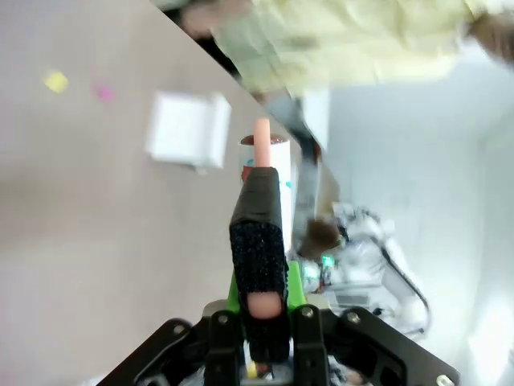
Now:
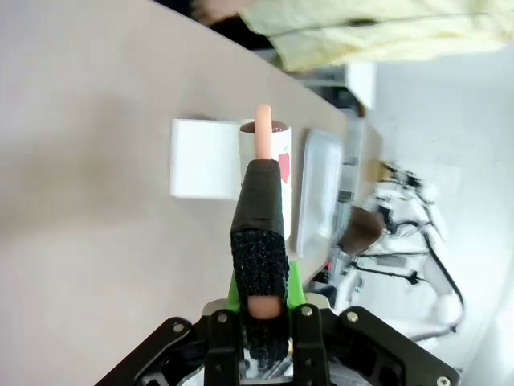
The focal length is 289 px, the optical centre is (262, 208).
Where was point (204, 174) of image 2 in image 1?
[178, 137]
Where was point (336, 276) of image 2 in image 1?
hidden
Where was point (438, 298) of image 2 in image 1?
[399, 300]
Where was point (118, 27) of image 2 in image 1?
[127, 13]
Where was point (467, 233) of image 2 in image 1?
[426, 265]
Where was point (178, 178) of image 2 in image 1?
[156, 140]
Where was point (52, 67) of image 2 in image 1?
[80, 24]
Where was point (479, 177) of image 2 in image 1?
[435, 210]
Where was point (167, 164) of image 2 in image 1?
[148, 127]
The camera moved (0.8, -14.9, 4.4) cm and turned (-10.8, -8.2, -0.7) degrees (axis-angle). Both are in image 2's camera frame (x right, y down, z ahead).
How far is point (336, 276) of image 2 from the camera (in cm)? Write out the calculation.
In image 1: hidden, so can't triangulate
Estimated depth ≈ 219.4 cm
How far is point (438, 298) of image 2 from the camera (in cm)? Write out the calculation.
In image 1: (399, 300)
Lens distortion: too large to triangulate
Estimated depth ≈ 84.3 cm
